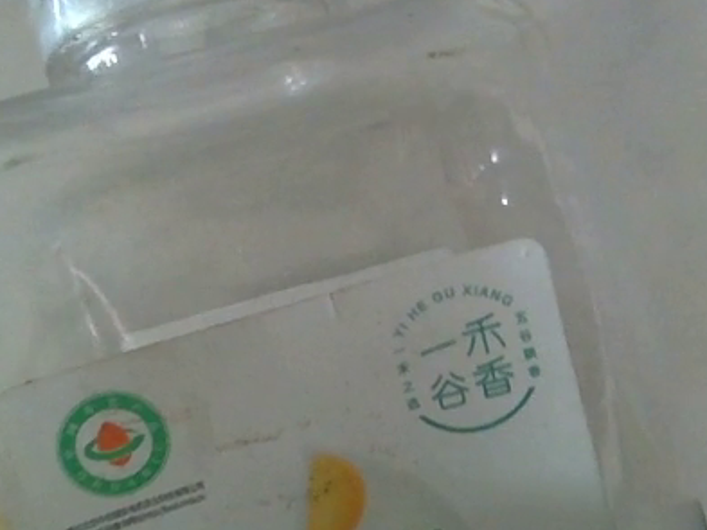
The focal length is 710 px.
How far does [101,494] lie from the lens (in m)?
0.072

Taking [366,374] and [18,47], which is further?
[18,47]

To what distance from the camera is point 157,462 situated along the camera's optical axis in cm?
7.2

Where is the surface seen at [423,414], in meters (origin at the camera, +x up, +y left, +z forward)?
(-0.015, -0.007, 0.073)

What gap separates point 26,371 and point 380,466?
0.128 ft

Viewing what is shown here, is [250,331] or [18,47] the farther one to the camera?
[18,47]

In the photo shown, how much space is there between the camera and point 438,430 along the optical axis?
73 millimetres

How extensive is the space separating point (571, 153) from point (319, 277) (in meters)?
0.070

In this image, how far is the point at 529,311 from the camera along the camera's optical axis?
0.240ft

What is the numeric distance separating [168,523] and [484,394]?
0.115ft

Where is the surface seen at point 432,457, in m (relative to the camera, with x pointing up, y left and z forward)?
(-0.020, -0.008, 0.073)

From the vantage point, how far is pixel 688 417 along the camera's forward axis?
0.436 ft

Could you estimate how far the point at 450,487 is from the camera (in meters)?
0.073

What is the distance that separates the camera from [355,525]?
0.072 metres

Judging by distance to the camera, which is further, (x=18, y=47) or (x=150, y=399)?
(x=18, y=47)

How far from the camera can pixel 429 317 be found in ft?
0.240

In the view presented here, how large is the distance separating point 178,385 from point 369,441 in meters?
0.020

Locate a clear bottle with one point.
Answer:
(310, 442)
